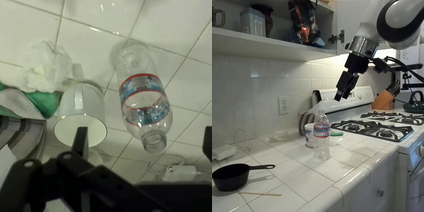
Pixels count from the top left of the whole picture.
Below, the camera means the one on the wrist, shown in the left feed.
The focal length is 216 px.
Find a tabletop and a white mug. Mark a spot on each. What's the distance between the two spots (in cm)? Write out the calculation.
Tabletop: at (96, 38), depth ≈ 35.6 cm
White mug: at (82, 109), depth ≈ 33.1 cm
Gap in the image plane ≈ 12.0 cm
Depth gap = 35.6 − 33.1 = 2.5 cm
Straight-line distance = √(gap in the image plane² + depth gap²) = √(12.0² + 2.5²) = 12.3 cm
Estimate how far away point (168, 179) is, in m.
0.625
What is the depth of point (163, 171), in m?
0.638
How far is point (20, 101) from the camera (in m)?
0.419
